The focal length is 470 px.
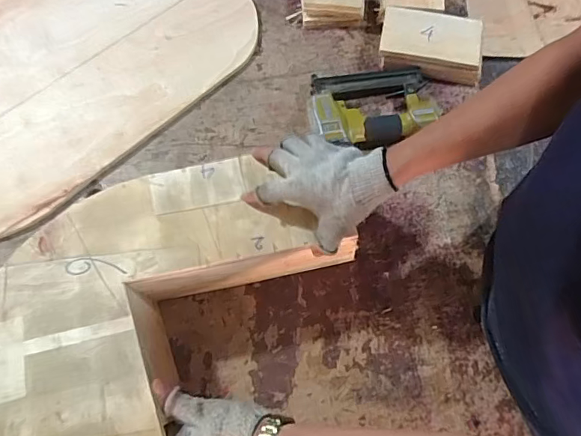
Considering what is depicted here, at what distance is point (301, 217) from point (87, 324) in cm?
26.5

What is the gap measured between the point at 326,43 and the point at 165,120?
0.30m

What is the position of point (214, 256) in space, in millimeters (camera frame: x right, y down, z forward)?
(-87, 45, 560)

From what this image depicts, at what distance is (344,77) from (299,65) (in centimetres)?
9.1

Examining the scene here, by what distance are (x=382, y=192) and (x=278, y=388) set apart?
11.45 inches

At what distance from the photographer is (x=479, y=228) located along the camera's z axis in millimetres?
665

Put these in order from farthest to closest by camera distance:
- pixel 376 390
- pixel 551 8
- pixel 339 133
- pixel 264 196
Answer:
pixel 551 8 → pixel 339 133 → pixel 376 390 → pixel 264 196

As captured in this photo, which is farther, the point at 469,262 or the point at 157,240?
the point at 469,262

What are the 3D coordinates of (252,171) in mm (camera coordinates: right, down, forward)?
(-46, -60, 596)

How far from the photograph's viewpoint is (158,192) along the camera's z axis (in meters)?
0.59

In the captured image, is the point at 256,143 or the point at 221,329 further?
the point at 256,143

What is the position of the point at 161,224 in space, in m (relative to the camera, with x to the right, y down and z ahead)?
(-0.153, 0.007, 0.578)

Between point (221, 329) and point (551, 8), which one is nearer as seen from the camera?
point (221, 329)

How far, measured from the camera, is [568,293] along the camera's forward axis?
13.33 inches

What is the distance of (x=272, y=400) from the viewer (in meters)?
0.60

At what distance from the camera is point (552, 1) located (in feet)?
5.14

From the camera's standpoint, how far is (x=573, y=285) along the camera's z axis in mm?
332

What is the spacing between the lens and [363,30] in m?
0.80

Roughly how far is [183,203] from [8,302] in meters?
0.22

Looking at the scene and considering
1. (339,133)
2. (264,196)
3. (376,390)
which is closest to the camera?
(264,196)

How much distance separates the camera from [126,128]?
2.453 ft

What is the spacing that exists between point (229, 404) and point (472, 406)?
0.30 meters

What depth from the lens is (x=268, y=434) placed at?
48.9 cm
